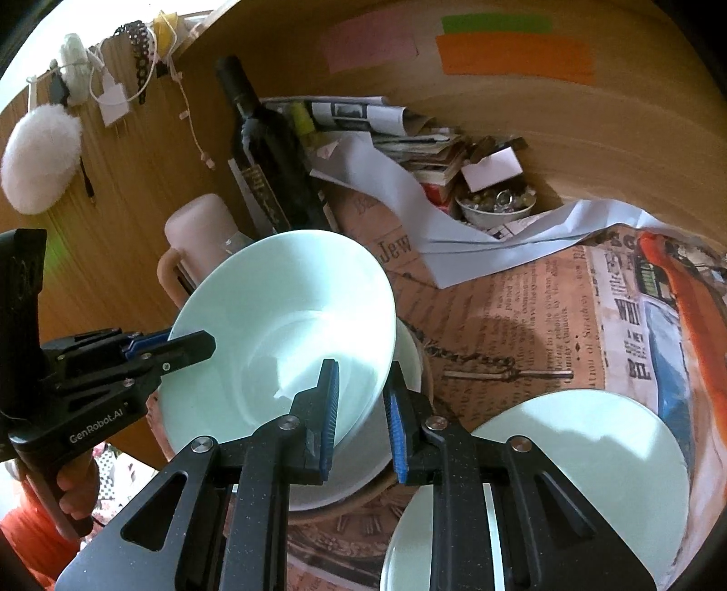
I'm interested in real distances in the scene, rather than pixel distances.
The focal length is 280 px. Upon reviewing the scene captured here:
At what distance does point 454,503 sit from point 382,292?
0.317 feet

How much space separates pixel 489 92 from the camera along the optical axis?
0.256 m

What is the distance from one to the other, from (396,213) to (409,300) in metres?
0.096

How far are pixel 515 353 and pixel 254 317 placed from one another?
199 millimetres

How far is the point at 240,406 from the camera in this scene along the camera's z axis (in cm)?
15.9

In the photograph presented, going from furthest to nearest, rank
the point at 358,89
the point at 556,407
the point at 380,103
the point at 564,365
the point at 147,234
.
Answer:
the point at 358,89 > the point at 147,234 > the point at 380,103 > the point at 564,365 > the point at 556,407

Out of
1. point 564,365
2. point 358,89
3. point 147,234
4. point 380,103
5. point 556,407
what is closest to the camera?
point 556,407

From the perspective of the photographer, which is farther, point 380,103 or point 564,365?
point 380,103

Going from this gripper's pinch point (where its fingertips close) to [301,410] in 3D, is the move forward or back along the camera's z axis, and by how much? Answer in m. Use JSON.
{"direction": "back", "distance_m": 0.043}

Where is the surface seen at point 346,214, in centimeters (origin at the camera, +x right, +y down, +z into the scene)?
(-1.2, -9.8, 31.1)

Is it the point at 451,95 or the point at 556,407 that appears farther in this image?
the point at 451,95

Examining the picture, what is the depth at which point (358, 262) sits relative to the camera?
0.147 m

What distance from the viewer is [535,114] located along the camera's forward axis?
0.241 meters

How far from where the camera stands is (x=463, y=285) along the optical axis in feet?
0.868

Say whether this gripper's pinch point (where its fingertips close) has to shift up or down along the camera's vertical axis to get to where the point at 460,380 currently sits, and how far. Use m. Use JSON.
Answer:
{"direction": "down", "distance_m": 0.022}

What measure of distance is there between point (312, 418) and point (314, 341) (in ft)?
0.292

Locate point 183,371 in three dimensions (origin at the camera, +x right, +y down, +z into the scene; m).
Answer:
(-0.111, 0.045, 0.151)

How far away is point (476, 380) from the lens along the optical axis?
18.9 centimetres

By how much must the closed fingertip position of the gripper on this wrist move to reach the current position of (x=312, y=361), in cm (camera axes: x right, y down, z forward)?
(-2.8, 0.0, 3.4)

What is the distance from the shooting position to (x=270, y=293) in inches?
7.23

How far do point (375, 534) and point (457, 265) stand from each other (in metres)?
0.257

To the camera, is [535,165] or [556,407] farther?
[535,165]

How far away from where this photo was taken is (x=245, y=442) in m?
0.073

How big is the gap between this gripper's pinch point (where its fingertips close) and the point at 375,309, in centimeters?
3.7

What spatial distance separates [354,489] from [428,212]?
0.290 metres

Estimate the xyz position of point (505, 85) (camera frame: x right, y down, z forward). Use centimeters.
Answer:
(18.7, -27.0, 23.6)

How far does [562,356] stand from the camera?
0.175 m
